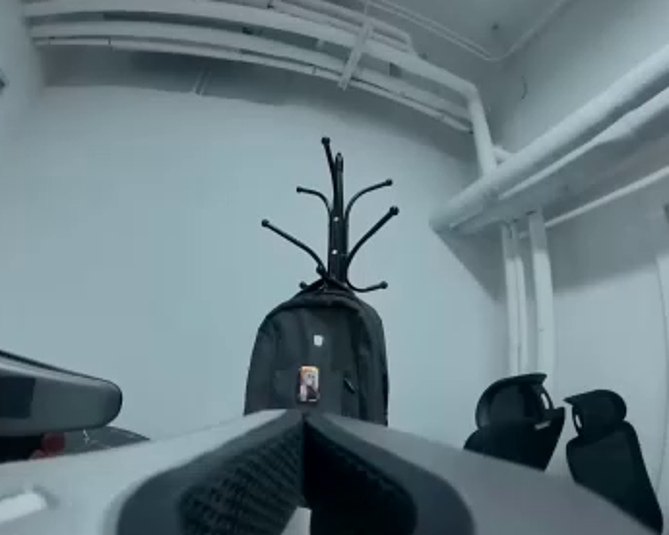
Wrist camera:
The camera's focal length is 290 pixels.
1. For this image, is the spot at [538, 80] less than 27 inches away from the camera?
nope
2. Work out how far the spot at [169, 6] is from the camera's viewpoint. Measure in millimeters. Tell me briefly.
The depth of the spot at [169, 6] is 1045 millimeters.
